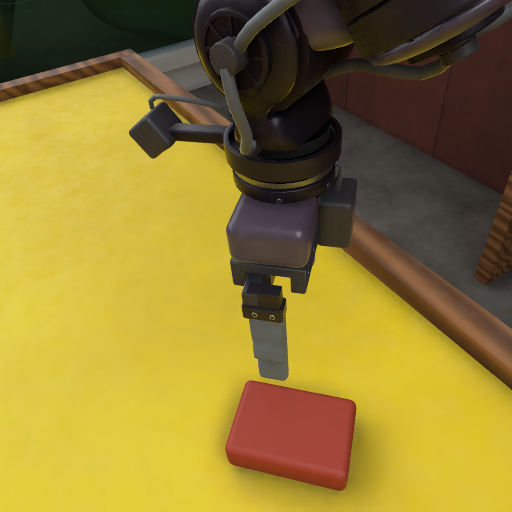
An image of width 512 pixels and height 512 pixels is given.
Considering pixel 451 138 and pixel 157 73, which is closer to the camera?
pixel 157 73

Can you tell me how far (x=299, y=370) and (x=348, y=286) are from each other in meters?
0.164

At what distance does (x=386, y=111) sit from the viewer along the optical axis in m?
2.908

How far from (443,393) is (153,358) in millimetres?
369

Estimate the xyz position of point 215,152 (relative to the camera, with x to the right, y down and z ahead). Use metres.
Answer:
(-0.088, -0.224, 1.008)

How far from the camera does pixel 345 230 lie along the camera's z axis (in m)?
0.292

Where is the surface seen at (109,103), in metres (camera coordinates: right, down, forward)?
(-0.387, -0.403, 1.232)

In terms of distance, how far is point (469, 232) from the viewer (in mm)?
2242

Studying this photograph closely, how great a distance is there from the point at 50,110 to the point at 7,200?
405mm

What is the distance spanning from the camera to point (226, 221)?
32.69 inches

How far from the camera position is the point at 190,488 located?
0.499 meters

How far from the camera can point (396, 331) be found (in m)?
0.629

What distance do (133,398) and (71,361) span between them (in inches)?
4.47

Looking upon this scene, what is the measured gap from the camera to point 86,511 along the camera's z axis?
1.607ft

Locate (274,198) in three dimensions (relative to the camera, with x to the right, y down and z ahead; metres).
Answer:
(0.011, -0.033, 0.269)

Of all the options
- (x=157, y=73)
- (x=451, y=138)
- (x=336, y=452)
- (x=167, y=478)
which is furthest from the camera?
(x=451, y=138)

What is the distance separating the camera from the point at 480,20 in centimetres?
16.8

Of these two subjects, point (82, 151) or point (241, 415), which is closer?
point (241, 415)

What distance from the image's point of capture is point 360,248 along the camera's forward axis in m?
0.710

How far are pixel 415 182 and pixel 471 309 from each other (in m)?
2.105

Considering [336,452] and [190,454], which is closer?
[336,452]

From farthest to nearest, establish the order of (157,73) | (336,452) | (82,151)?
(157,73)
(82,151)
(336,452)

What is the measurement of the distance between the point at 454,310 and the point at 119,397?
1.459ft
